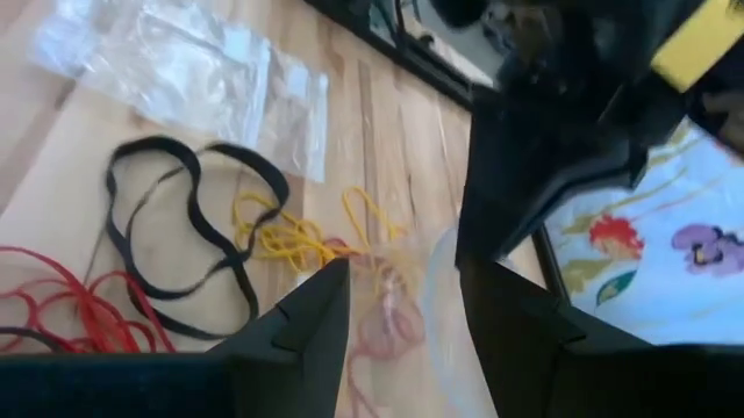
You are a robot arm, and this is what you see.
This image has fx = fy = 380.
Q1. Give the horizontal offset in the image from the fingertips to the yellow strip @ x=709, y=34. [centimeters]
A1. 10.1 centimeters right

Q2. How much up-down offset separates the yellow strip @ x=709, y=34 from the TCP's approach line in the tool frame? [centimeters]
A2. 6.6 centimeters up

